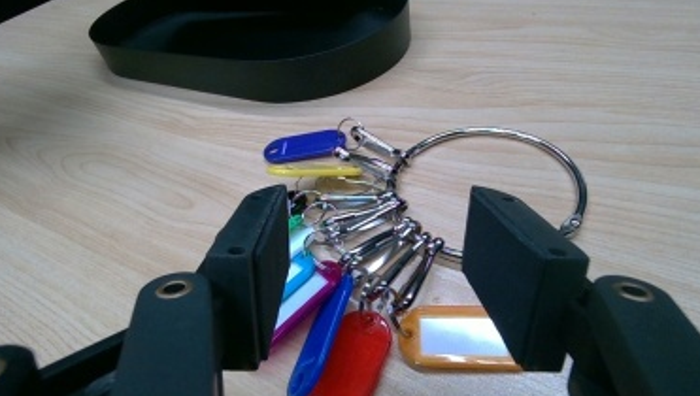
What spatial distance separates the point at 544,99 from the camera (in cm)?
23.2

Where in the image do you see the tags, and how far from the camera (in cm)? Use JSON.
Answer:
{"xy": [323, 297], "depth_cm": 14.8}

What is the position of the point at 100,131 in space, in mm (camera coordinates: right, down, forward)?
(-175, -47, 284)

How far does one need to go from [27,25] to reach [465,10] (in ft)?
1.696

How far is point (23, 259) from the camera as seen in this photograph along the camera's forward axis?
20.5cm

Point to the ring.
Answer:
(497, 180)

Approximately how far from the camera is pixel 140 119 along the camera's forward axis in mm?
286

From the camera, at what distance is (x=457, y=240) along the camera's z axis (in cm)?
17.2

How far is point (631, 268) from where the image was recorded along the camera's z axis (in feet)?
0.494

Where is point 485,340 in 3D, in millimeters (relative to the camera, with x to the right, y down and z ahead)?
(45, 48, 137)

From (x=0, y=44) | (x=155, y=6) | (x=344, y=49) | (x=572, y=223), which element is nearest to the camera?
(x=572, y=223)

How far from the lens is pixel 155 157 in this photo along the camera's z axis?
0.823 feet

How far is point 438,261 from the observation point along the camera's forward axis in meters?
0.165

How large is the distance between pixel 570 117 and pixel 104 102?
1.059 feet

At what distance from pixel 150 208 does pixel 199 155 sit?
45 millimetres

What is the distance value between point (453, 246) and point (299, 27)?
0.874 feet

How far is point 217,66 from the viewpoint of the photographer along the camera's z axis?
0.273 meters

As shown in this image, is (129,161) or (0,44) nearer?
(129,161)

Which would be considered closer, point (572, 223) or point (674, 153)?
point (572, 223)
